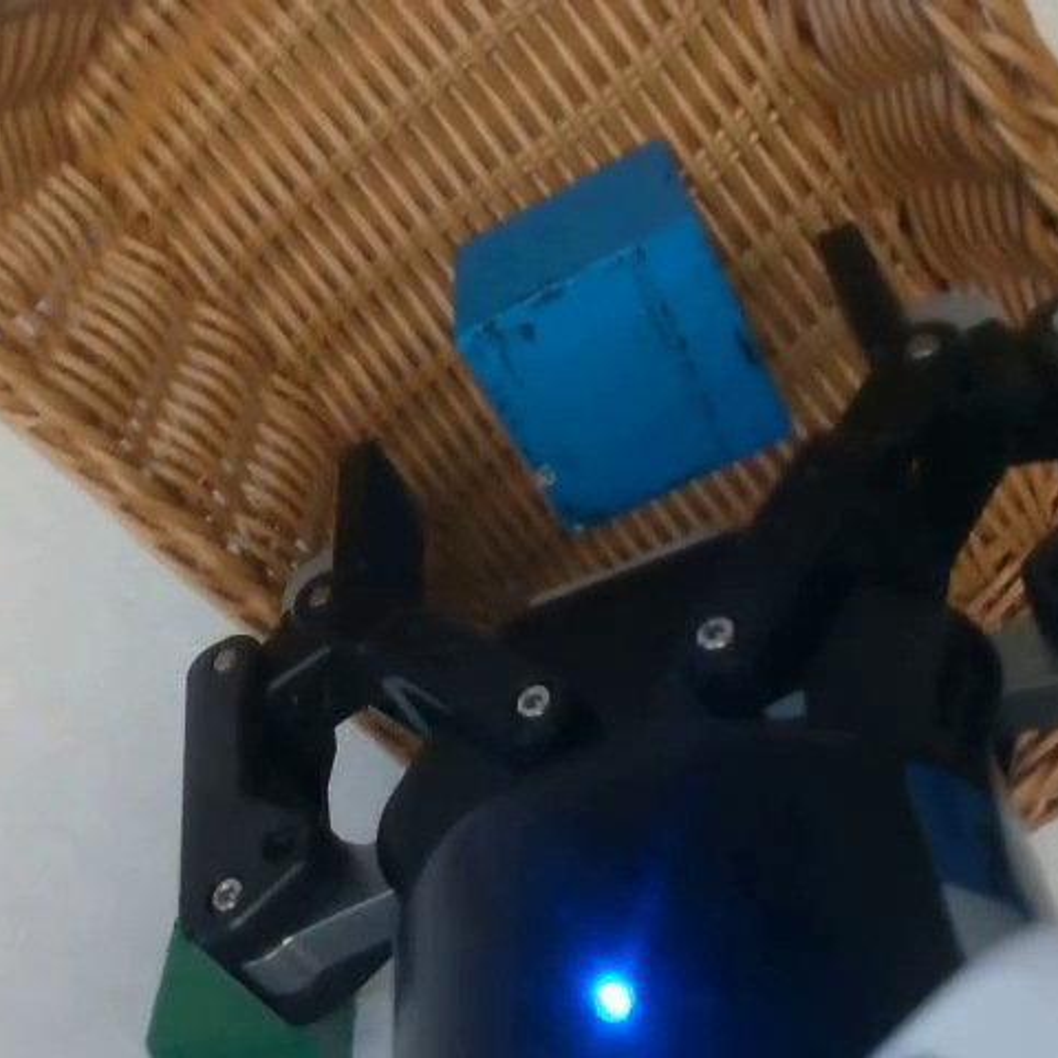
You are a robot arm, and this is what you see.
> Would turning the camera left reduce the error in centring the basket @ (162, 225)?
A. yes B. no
A
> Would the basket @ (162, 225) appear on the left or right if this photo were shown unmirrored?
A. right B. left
B
